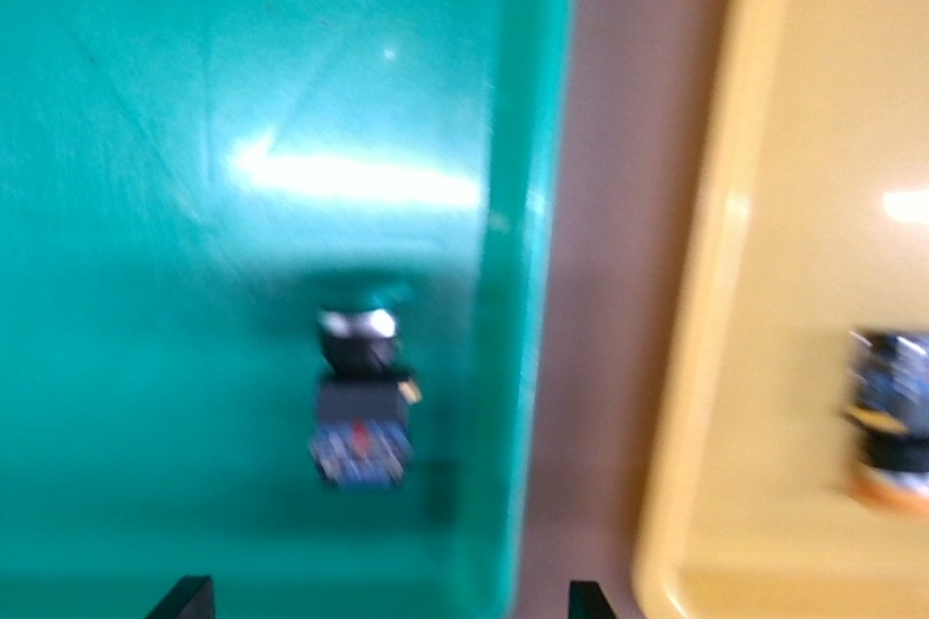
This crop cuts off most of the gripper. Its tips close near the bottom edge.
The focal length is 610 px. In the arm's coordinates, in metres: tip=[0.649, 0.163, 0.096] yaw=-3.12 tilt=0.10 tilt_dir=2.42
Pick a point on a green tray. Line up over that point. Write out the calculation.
Green tray: pixel (172, 178)
Going straight down, the gripper lands at: (392, 475)
Gap right in the picture ~ -0.080 m
Gap up in the picture ~ 0.122 m
Picture right, in the arm's axes = (cos(yaw), sin(yaw)) = (cos(-3.12), sin(-3.12)) = (-1.000, -0.022)
Picture up, in the arm's axes = (-sin(yaw), cos(yaw)) = (0.022, -1.000)
Move = gap right * picture right + gap up * picture up = -0.080 * (-1.000, -0.022) + 0.122 * (0.022, -1.000) = (0.083, -0.120) m
Target = tip + move = (0.649, 0.163) + (0.083, -0.120) = (0.732, 0.043) m
Distance to move = sqrt(0.083**2 + (-0.120)**2) = 0.146 m
Already lined up (within 0.02 m)? 0.146 >= 0.02, so no
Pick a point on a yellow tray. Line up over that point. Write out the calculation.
Yellow tray: pixel (761, 560)
Going straight down, the gripper lands at: (392, 475)
Gap right in the picture ~ 0.173 m
Gap up in the picture ~ -0.052 m
Picture right, in the arm's axes = (cos(yaw), sin(yaw)) = (cos(-3.12), sin(-3.12)) = (-1.000, -0.022)
Picture up, in the arm's axes = (-sin(yaw), cos(yaw)) = (0.022, -1.000)
Move = gap right * picture right + gap up * picture up = 0.173 * (-1.000, -0.022) + (-0.052) * (0.022, -1.000) = (-0.174, 0.048) m
Target = tip + move = (0.649, 0.163) + (-0.174, 0.048) = (0.475, 0.211) m
Distance to move = sqrt((-0.174)**2 + 0.048**2) = 0.180 m
Already lined up (within 0.02 m)? 0.180 >= 0.02, so no
